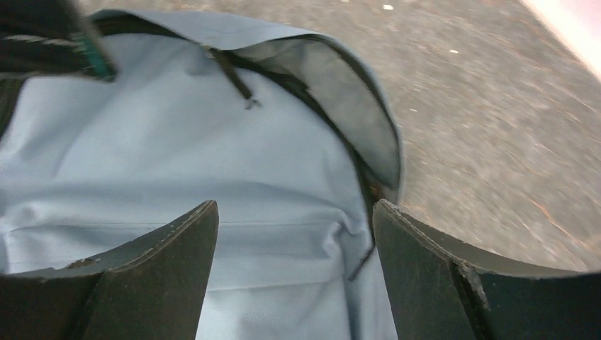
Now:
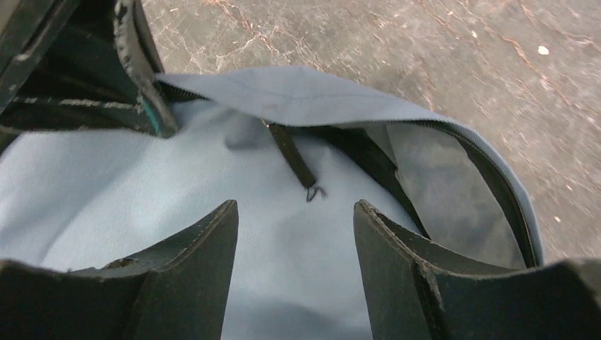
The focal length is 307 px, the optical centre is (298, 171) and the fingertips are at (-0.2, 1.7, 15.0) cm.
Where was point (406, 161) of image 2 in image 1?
[307, 76]
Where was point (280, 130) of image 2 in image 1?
[222, 59]
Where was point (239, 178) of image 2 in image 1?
[199, 97]
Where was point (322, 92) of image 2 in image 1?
[242, 28]
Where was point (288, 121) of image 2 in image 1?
[223, 46]
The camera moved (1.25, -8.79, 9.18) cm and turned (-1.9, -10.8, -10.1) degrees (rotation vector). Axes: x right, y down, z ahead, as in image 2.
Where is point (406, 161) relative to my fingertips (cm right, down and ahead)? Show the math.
Same point in image 1: (307, 76)
Lens distortion: small
Corrected for the turn = (307, 76) rotated by (1.9, 10.8, 10.1) degrees = (384, 70)
Shift in y = 70 − 161 = -91 px
Pixels from centre = 70 − 171 = -101 px
Depth = (focal length × move down − pixels from centre × move ahead) / shift = (307 × (-8.79) − (-101) × 9.18) / (-91) = (-2698.53 − (-927.18)) / (-91) = -1771.35 / (-91) = 19.5 cm
Right of the camera = (x − centre x) × depth / focal length = (406 − 298) × 19.5 / 307 = 6.9 cm
Down from the camera = (y − centre y) × depth / focal length = (161 − 171) × 19.5 / 307 = -0.6 cm
From the fingertips = (right, down, depth) − fingertips = (6.9, -0.6, 19.5) − (-0.2, 1.7, 15.0) = (7.1, -2.3, 4.5) cm
Between the fingers? no
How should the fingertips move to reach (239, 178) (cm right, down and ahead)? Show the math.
Same point in image 1: (199, 97)
Lens distortion: small
Corrected for the turn = (199, 97) rotated by (1.9, 10.8, 10.1) degrees = (274, 78)
Shift in y = 78 − 178 = -100 px
Pixels from centre = 78 − 171 = -93 px
Depth = (focal length × move down − pixels from centre × move ahead) / shift = (307 × (-8.79) − (-93) × 9.18) / (-100) = (-2698.53 − (-853.74)) / (-100) = -1844.79 / (-100) = 18.4 cm
Right of the camera = (x − centre x) × depth / focal length = (239 − 298) × 18.4 / 307 = -3.5 cm
Down from the camera = (y − centre y) × depth / focal length = (178 − 171) × 18.4 / 307 = 0.4 cm
From the fingertips = (right, down, depth) − fingertips = (-3.5, 0.4, 18.4) − (-0.2, 1.7, 15.0) = (-3.3, -1.3, 3.4) cm
Between the fingers? no
